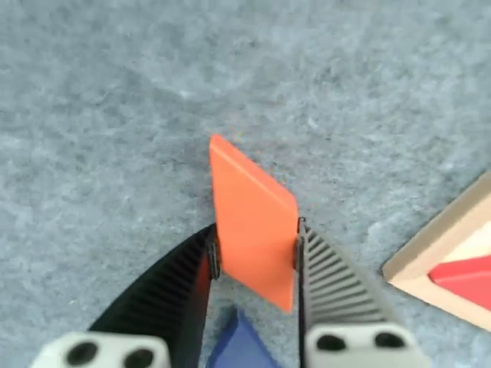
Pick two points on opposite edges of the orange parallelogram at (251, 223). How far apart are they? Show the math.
True size ~ 2.8 cm
Edge pixels: (217, 226), (297, 219)
Apparent size = sqrt((297 - 217)**2 + (226 - 219)**2) = 80 px
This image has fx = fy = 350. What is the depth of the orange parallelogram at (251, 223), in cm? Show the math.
Depth = focal length * true size / apparent size = 350 * 2.8 / 80 = 12.2 cm
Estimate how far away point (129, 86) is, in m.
0.106
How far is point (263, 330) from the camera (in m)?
0.166
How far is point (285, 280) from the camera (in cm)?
13.2
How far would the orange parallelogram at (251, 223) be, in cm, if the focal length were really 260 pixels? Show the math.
Depth = focal length * true size / apparent size = 260 * 2.8 / 80 = 9.1 cm
